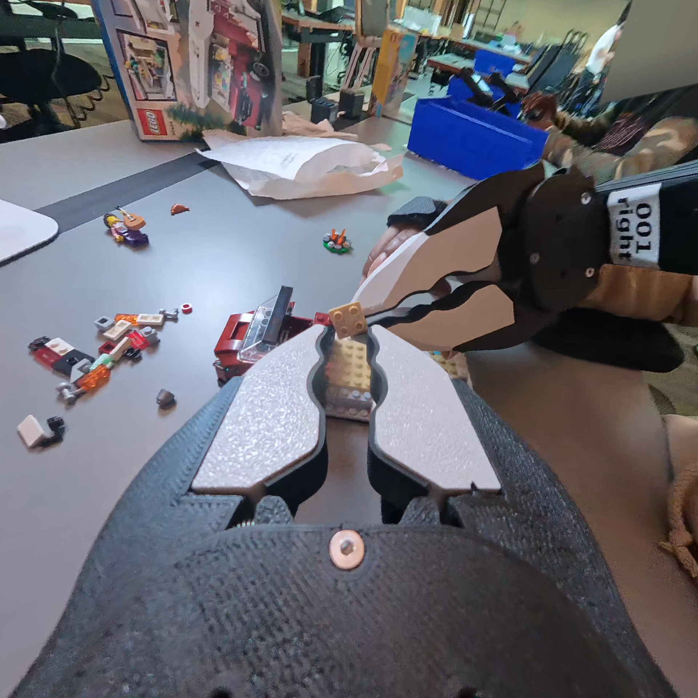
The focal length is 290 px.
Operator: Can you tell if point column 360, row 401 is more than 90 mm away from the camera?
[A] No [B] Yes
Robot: [B] Yes
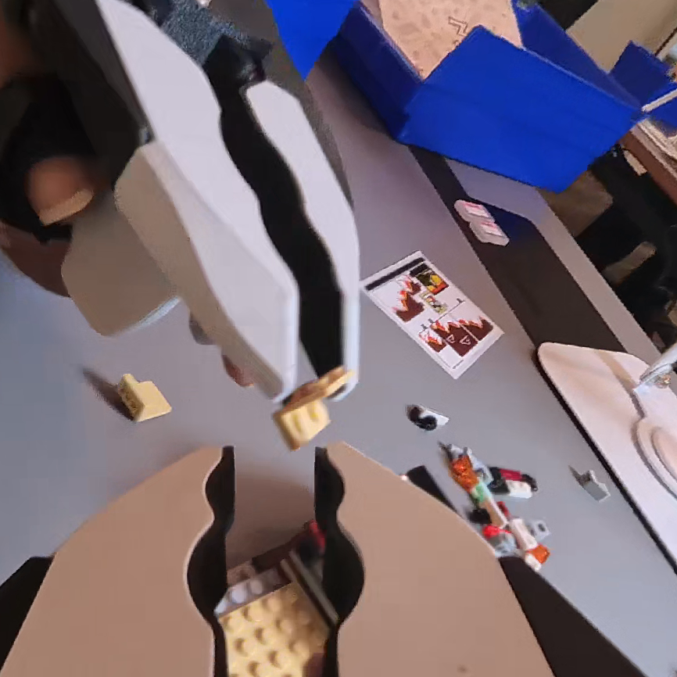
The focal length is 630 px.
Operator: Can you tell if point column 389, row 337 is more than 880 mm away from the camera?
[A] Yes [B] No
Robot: [B] No
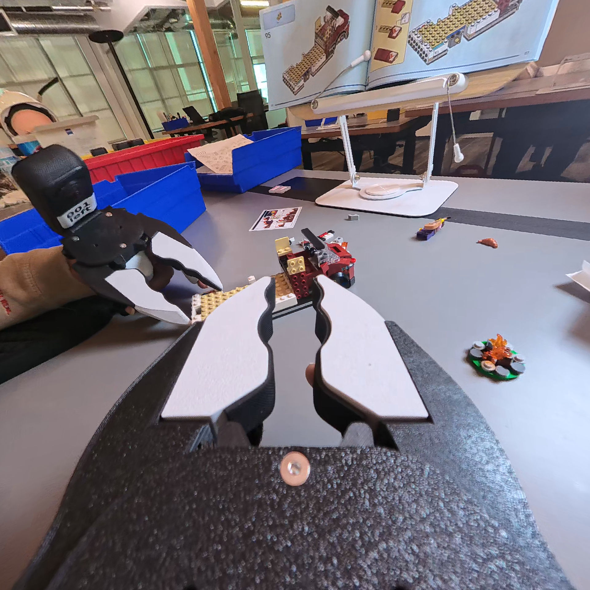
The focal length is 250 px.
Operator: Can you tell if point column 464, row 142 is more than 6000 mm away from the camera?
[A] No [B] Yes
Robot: [A] No
